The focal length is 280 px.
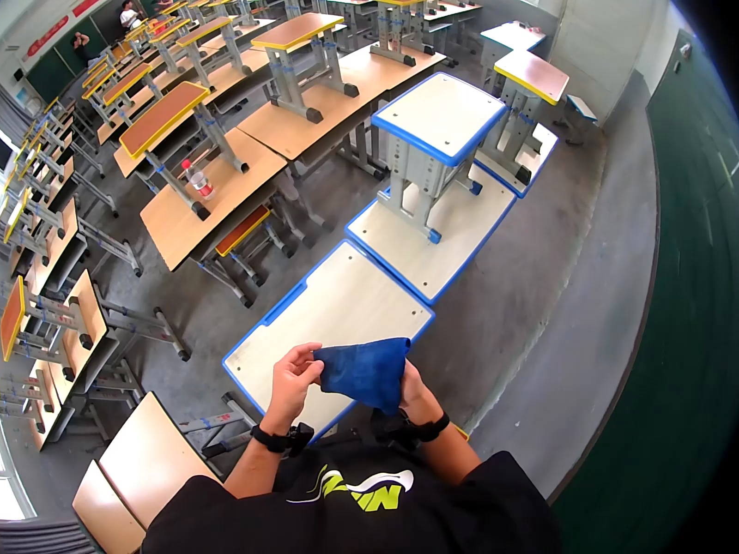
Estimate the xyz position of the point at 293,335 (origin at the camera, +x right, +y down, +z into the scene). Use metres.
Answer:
(-0.225, 0.175, 0.813)

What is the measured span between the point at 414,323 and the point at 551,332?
1111mm

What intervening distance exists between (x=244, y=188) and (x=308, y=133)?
15.01 inches

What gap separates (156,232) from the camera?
3.154ft

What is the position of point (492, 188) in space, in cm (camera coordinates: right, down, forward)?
(48.6, -33.7, 98.5)

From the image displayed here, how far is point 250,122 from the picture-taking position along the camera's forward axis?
1.150m

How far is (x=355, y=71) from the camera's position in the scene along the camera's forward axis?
1310 millimetres

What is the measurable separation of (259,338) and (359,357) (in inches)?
19.97

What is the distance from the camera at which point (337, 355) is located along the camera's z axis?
455mm

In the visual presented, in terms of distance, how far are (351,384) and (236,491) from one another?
0.274 m

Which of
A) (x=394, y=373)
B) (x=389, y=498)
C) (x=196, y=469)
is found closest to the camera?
(x=389, y=498)

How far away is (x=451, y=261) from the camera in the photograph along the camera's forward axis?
0.915 meters

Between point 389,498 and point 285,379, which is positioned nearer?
point 389,498

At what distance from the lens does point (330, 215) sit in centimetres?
173.5

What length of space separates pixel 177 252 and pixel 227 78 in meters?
1.209

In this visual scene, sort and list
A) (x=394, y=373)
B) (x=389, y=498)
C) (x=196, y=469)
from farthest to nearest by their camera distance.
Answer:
(x=196, y=469)
(x=394, y=373)
(x=389, y=498)

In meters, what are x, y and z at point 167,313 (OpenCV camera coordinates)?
(-1.386, 0.260, 1.586)

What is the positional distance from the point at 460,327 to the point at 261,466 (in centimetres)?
142.9

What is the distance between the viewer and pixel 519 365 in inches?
57.15

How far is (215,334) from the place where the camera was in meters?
1.531

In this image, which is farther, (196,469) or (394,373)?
(196,469)

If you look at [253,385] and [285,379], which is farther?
[253,385]

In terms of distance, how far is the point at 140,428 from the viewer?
0.687 meters
